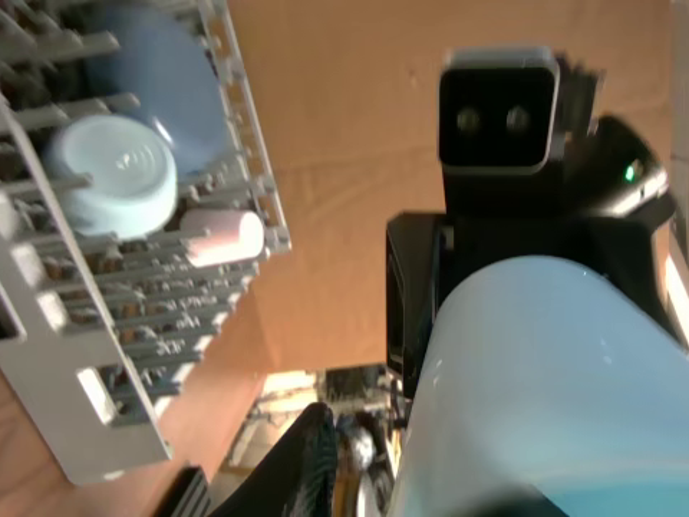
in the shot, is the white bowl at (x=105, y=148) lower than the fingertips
no

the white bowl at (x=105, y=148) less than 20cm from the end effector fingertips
no

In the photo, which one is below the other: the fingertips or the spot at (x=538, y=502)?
the spot at (x=538, y=502)

